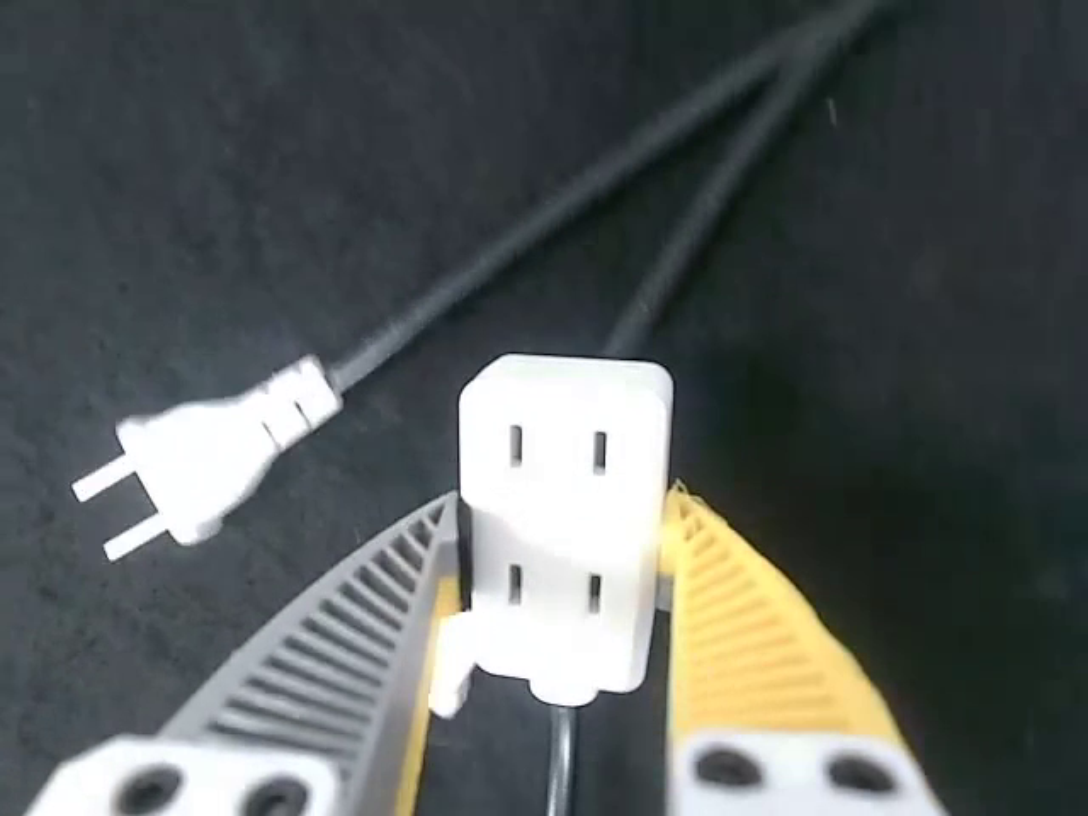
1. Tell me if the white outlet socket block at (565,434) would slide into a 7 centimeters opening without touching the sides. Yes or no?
Yes.
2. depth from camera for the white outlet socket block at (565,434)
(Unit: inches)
4
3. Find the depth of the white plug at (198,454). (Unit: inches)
6
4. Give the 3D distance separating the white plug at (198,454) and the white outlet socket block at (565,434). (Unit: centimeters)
8
